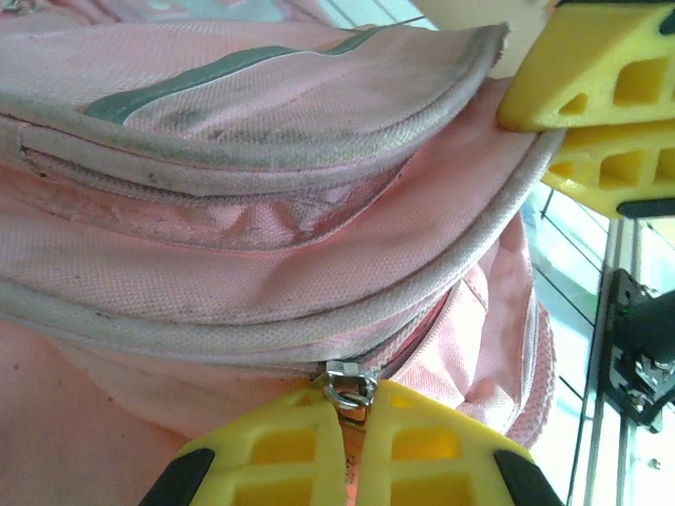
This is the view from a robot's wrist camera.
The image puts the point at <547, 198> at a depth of 52 cm.
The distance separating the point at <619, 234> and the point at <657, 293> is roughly 9 cm.
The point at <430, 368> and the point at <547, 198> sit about 47 cm from each other.
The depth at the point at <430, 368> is 12 cm.
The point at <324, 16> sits 46 cm from the camera.
